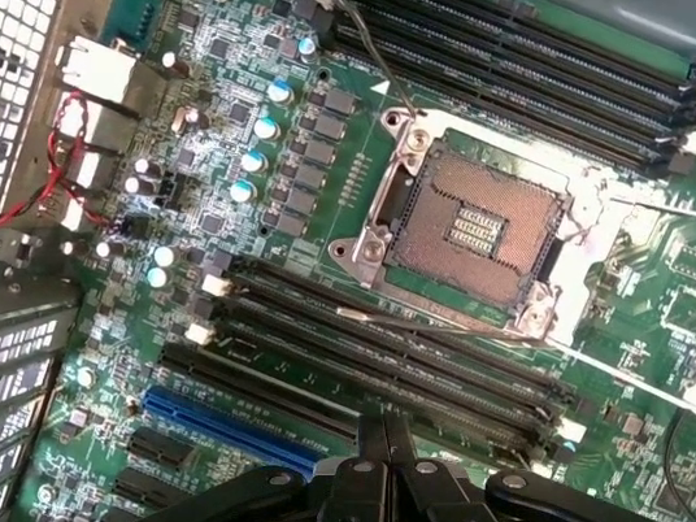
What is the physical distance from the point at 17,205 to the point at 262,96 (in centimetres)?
10.1

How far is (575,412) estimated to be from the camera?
0.194 metres

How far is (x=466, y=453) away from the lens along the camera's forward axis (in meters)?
0.199

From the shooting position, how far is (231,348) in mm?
193

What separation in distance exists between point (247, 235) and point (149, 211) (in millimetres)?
43

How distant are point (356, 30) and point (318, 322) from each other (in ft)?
0.380

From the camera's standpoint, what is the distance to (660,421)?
207 millimetres

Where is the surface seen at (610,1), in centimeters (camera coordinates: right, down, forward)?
(9.5, -9.4, 18.9)

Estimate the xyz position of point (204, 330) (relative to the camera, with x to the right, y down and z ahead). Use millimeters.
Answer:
(-56, 27, 196)

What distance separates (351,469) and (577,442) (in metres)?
0.123

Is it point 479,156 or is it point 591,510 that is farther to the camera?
point 479,156

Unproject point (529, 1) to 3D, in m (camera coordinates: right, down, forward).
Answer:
(0.069, -0.099, 0.200)

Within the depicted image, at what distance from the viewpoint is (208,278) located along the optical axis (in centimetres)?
19.5

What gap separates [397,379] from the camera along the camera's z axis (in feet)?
0.681

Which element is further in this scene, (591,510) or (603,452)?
(603,452)

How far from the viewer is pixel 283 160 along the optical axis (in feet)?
0.687

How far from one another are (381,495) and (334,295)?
0.116m

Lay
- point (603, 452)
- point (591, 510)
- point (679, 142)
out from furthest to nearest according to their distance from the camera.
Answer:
point (603, 452), point (679, 142), point (591, 510)

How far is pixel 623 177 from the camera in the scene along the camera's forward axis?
20.1 cm

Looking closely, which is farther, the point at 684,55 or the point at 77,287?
the point at 77,287

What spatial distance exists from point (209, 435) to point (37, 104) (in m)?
0.141

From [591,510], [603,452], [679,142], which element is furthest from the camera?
[603,452]

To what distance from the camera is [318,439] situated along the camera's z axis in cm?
21.6
